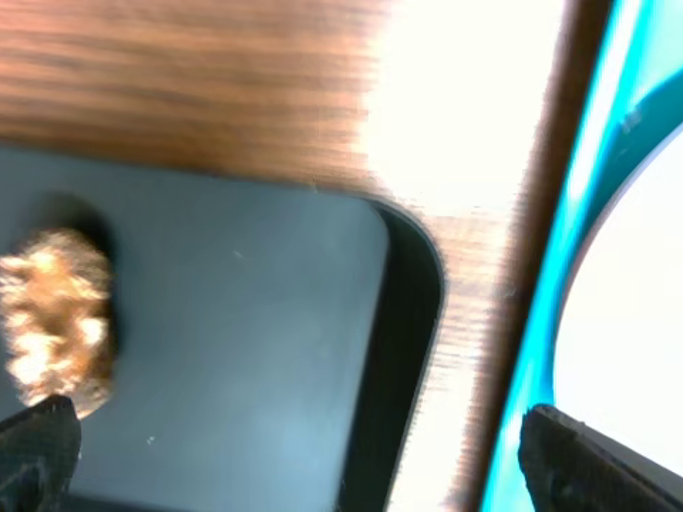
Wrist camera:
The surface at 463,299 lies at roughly 162 millimeters from the camera.
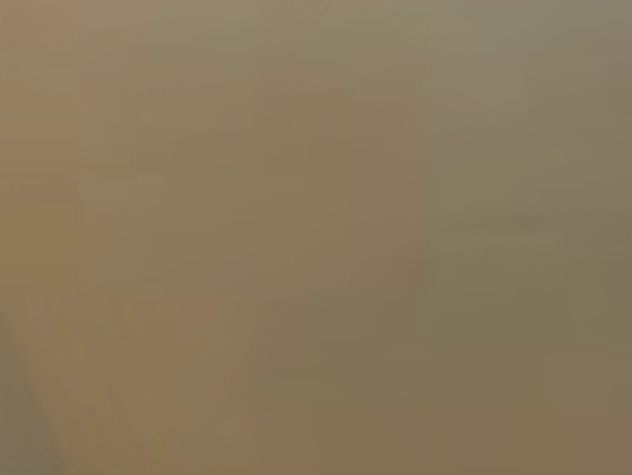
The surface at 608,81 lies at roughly 598 millimeters from the camera.
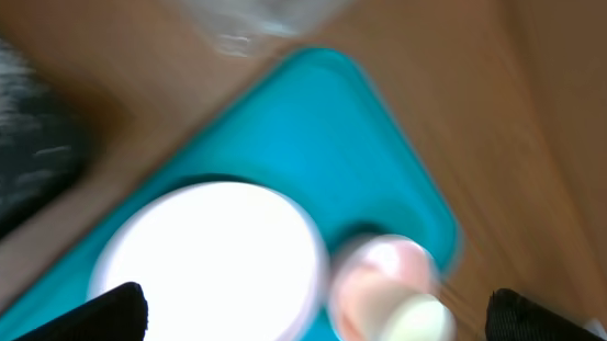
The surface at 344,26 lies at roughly 337 millimeters from the camera.
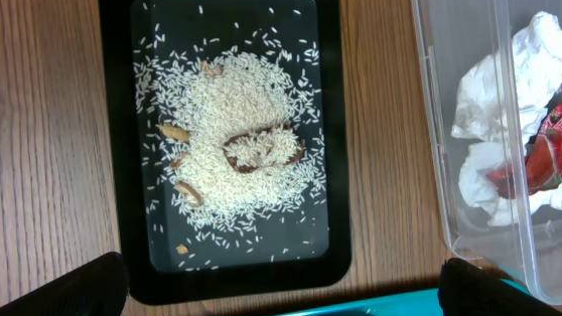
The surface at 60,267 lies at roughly 287 millimeters from the camera.
